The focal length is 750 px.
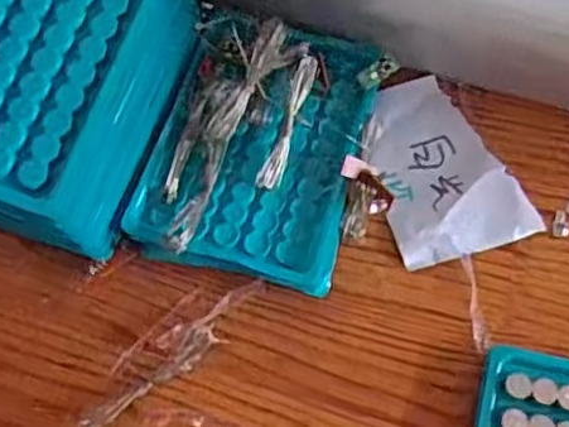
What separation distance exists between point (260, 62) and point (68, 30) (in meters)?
0.087

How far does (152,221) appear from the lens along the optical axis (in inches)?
14.11

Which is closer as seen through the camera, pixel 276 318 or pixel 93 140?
pixel 93 140

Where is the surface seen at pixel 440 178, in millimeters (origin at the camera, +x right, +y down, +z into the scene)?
(79, -17, 375)

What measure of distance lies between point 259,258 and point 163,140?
74 millimetres

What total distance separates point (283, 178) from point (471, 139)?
10.0 centimetres

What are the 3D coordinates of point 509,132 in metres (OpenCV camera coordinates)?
(0.115, -0.042, 0.382)

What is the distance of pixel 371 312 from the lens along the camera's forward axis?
0.360 metres

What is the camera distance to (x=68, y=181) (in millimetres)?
305

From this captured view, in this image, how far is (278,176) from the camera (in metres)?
0.357

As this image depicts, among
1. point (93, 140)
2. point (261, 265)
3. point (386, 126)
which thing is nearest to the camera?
point (93, 140)

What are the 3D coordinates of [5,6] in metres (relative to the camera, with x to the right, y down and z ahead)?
(-0.116, -0.086, 0.315)

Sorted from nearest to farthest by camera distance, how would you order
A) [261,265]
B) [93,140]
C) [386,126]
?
[93,140], [261,265], [386,126]

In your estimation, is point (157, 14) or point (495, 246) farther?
point (495, 246)

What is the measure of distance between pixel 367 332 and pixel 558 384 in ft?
0.289

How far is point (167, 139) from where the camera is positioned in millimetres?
363

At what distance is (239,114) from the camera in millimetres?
357

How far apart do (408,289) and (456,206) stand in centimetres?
4.8

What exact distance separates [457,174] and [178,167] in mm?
138

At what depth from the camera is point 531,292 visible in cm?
35.9

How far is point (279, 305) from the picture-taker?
36.2 centimetres

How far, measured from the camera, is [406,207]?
371 mm

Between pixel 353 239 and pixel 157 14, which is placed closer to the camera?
pixel 157 14
